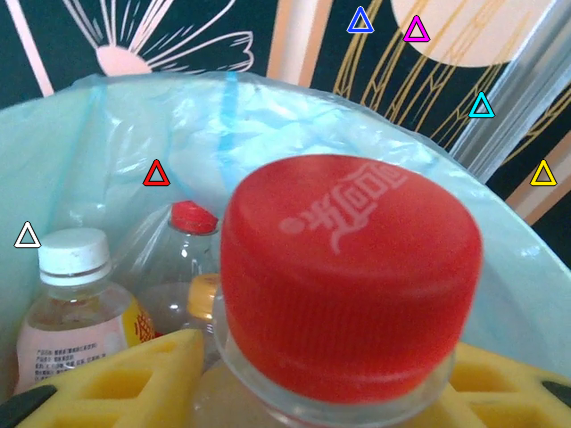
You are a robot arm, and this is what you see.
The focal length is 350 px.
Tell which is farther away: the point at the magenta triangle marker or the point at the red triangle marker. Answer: point at the magenta triangle marker
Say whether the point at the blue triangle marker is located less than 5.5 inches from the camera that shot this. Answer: No.
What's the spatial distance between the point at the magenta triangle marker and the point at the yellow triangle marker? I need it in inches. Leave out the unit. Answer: 8.2
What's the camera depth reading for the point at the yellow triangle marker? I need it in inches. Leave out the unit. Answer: 14.6
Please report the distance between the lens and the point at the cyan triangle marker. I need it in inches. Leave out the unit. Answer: 15.6
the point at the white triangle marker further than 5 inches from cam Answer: Yes.
